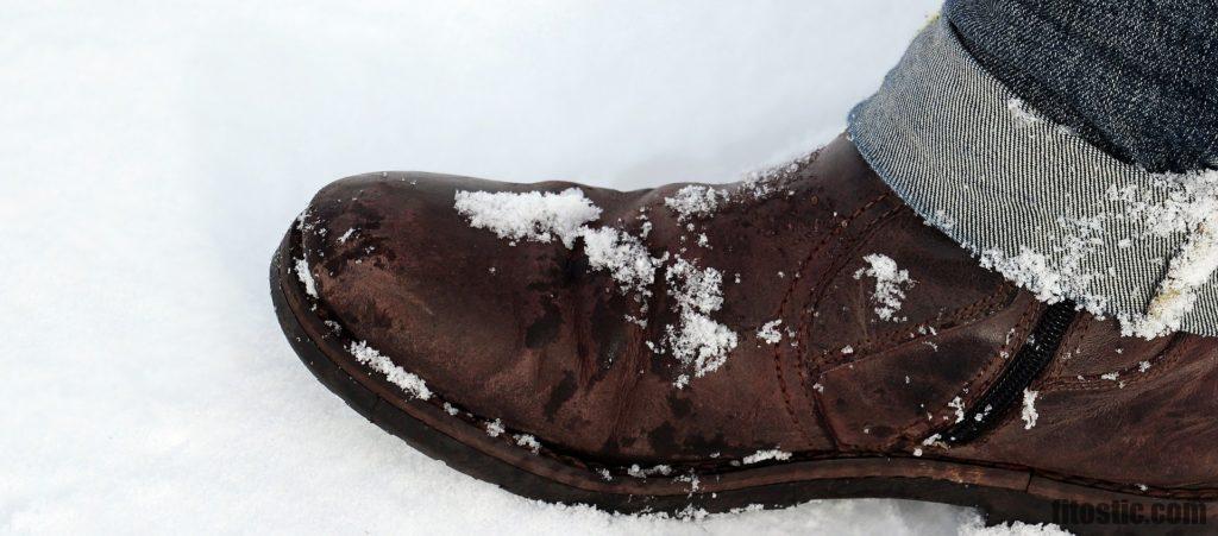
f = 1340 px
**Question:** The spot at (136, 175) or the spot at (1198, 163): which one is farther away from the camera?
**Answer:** The spot at (136, 175).

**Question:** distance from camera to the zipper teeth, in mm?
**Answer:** ~393 mm.

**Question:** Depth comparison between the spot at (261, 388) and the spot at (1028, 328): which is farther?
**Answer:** The spot at (261, 388).

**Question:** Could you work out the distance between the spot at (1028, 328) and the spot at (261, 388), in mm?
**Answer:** ~249 mm.

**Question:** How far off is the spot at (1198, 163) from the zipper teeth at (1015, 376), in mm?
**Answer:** ~79 mm.

